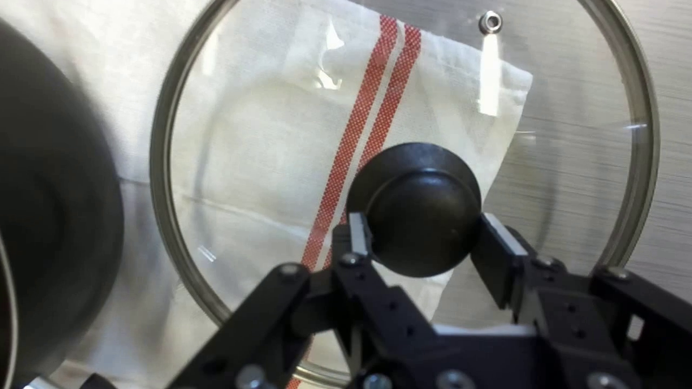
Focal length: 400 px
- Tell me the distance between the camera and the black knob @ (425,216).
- about 0.154 meters
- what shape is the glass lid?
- The glass lid is round.
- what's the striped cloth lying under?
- the glass lid
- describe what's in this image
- A black gripper is at the black knob of a clear glass lid with a metal rim, over a white cloth with red stripes on a brushed-metal surface, with a dark rounded object at the left.
